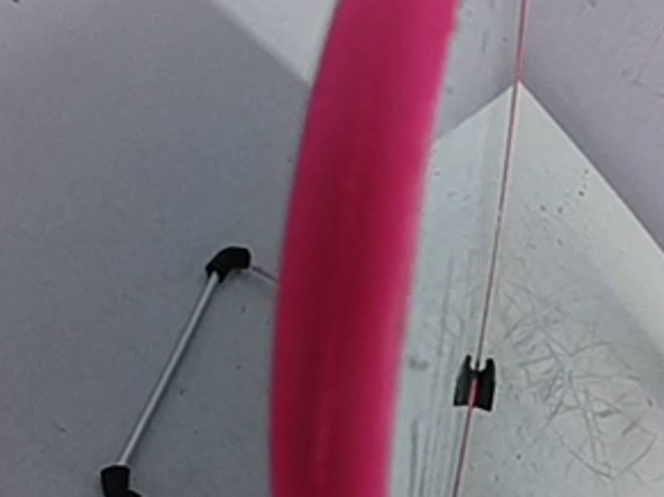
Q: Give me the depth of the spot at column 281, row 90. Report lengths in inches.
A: 20 inches
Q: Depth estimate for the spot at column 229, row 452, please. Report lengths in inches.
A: 13 inches
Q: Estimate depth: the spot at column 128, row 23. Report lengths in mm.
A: 466 millimeters
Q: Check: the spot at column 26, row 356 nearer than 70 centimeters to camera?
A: Yes
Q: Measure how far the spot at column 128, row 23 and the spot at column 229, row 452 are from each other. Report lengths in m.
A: 0.28 meters
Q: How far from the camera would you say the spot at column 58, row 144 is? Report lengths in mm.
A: 377 millimeters
